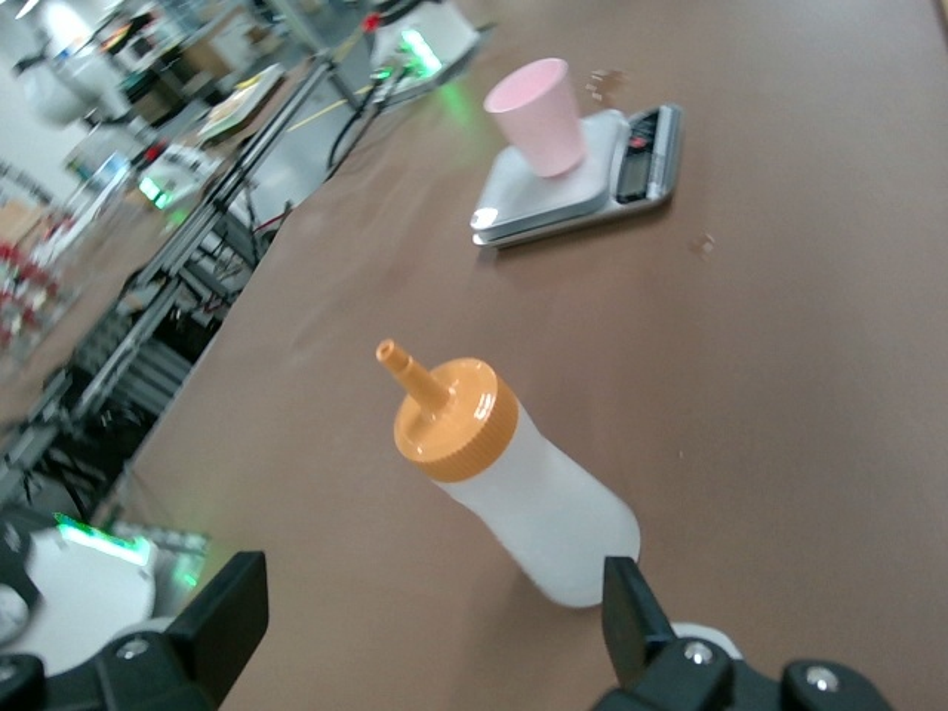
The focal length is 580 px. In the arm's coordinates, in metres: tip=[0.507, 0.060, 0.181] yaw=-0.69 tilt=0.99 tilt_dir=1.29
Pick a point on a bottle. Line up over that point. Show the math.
Bottle: pixel (465, 430)
Spot straight below the gripper: (649, 697)
Error right in the picture ≈ -0.002 m
Error up in the picture ≈ 0.059 m
Picture right, in the arm's axes = (cos(yaw), sin(yaw)) = (cos(-0.69), sin(-0.69)) = (0.771, -0.637)
Picture up, in the arm's axes = (-sin(yaw), cos(yaw)) = (0.637, 0.771)
Move = error right × picture right + error up × picture up = -0.002 × (0.771, -0.637) + 0.059 × (0.637, 0.771) = (0.036, 0.047) m
Goal = tip + move = (0.507, 0.060) + (0.036, 0.047) = (0.543, 0.107) m
Distance to move = √(0.036² + 0.047²) = 0.059 m
Lined up before moving (within 0.02 m)? 0.059 ≥ 0.02, so no
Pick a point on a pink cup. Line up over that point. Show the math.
Pink cup: pixel (531, 104)
Spot straight below the gripper: (649, 697)
Error right in the picture ≈ 0.032 m, ignoring height (the point only appears left of the landing spot because of the viewpoint)
Error up in the picture ≈ 0.419 m
Picture right, in the arm's axes = (cos(yaw), sin(yaw)) = (cos(-0.69), sin(-0.69)) = (0.771, -0.637)
Picture up, in the arm's axes = (-sin(yaw), cos(yaw)) = (0.637, 0.771)
Move = error right × picture right + error up × picture up = 0.032 × (0.771, -0.637) + 0.419 × (0.637, 0.771) = (0.292, 0.303) m
Goal = tip + move = (0.507, 0.060) + (0.292, 0.303) = (0.799, 0.363) m
Distance to move = √(0.292² + 0.303²) = 0.421 m
Lined up before moving (within 0.02 m)? 0.421 ≥ 0.02, so no
